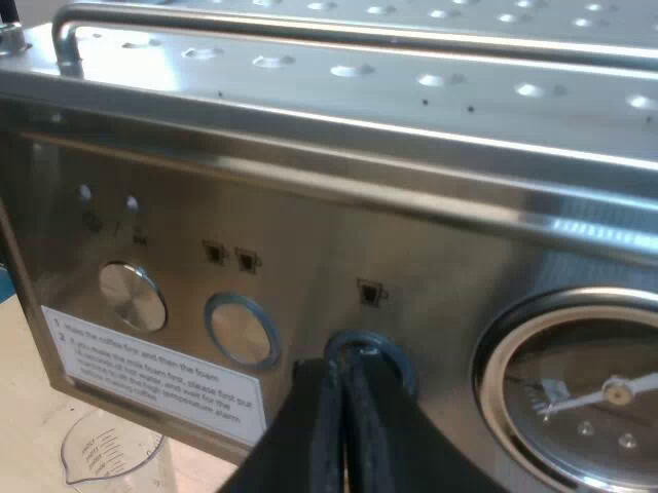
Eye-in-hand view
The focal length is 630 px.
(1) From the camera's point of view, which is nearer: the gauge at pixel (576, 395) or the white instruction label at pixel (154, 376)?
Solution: the gauge
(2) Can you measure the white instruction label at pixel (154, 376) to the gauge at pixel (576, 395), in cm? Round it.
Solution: 10 cm
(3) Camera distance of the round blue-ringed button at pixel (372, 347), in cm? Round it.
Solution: 12 cm
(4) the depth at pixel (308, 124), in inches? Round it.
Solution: 4 in
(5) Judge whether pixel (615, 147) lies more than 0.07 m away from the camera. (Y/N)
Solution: Y
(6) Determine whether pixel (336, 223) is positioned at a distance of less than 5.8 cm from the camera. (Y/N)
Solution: N
